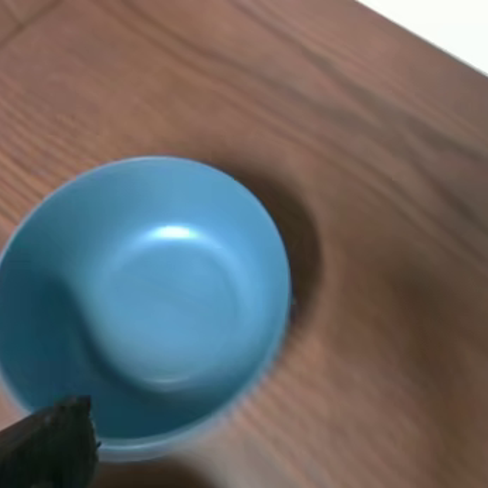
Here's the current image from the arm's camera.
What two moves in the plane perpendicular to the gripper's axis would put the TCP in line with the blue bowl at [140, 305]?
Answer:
Left by 4.4 inches / down by 3.8 inches
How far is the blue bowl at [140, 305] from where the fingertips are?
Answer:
About 9.6 inches
